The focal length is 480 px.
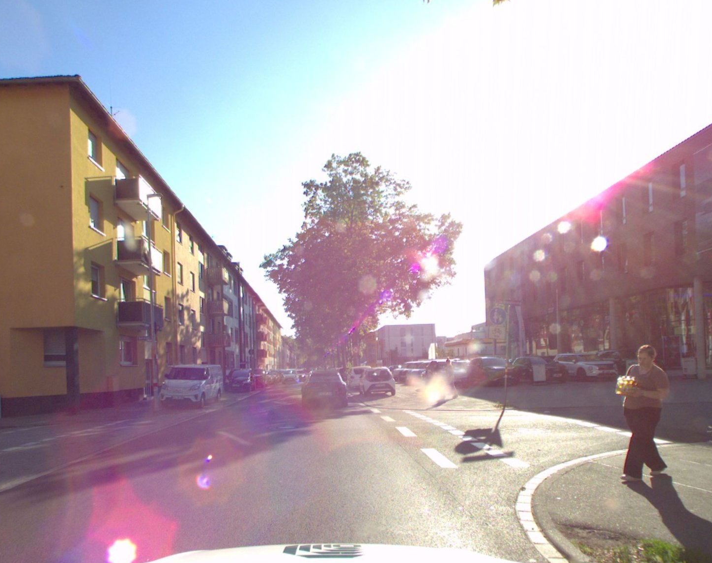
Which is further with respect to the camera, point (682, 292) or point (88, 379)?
point (682, 292)

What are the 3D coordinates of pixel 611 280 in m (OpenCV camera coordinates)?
(17.44, 0.15, 34.98)

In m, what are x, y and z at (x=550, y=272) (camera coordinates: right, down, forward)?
(16.66, -0.46, 43.75)

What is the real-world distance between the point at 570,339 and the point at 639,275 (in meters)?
11.1

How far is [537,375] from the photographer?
2689 cm

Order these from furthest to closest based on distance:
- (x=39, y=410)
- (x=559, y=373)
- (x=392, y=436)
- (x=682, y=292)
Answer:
(x=682, y=292) → (x=559, y=373) → (x=39, y=410) → (x=392, y=436)

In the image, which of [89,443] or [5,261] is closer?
[89,443]

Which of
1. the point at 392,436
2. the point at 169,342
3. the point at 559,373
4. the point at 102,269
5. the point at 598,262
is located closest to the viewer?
the point at 392,436

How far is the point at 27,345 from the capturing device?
17285 mm

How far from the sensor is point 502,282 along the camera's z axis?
5398 cm

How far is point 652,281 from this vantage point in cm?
3094

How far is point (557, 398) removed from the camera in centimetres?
1786

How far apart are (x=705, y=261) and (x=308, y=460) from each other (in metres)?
27.7

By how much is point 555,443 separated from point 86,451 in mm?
8882

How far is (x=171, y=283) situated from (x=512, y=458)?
2679 cm

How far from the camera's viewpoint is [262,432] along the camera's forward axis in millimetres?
10241

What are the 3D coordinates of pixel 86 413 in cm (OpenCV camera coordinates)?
(-1052, 499, 1717)

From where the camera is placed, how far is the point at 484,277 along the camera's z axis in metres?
59.2

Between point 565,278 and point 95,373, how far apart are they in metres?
36.3

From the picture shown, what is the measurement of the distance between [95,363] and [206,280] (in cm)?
2161

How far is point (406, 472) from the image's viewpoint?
6359mm

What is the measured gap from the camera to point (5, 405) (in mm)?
16417

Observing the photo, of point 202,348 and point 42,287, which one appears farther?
point 202,348
